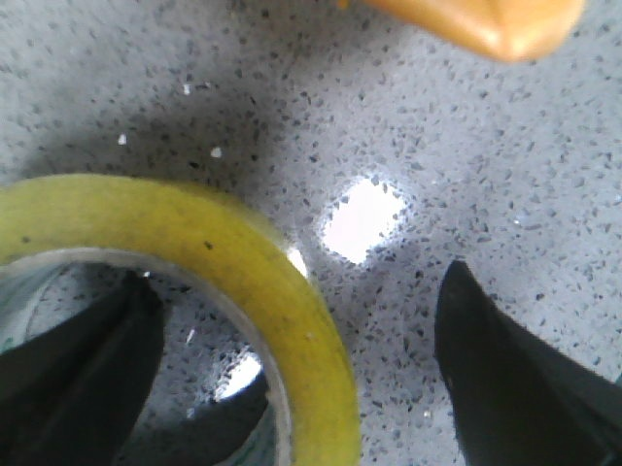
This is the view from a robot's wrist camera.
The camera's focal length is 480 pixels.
Between the point at <526, 427> and the point at <342, 412>, what's closest to the camera?
The point at <526, 427>.

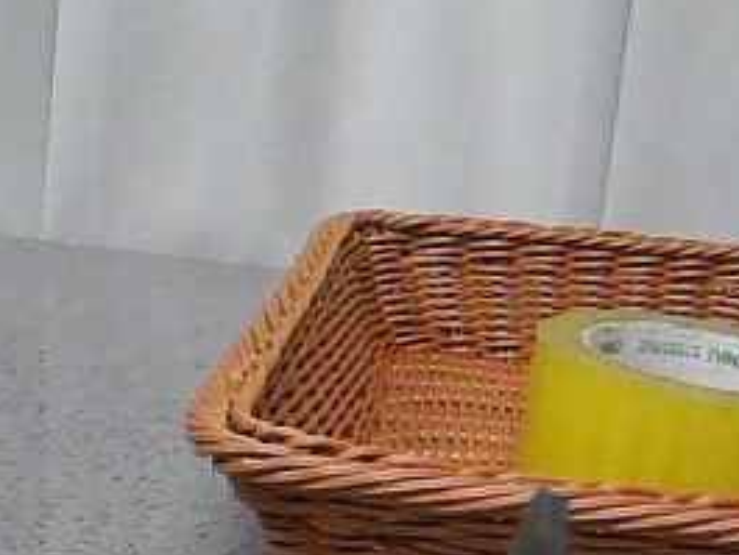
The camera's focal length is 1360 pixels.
Between the point at <338, 157> and the point at <199, 542>, what's closest to the camera?
The point at <199, 542>.

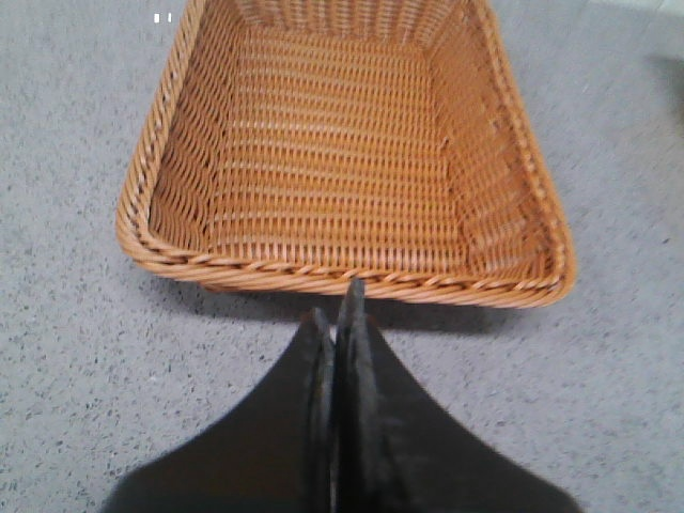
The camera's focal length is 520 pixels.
Between the point at <409, 82> and the point at <114, 130>, what's closest to the camera?
The point at <114, 130>.

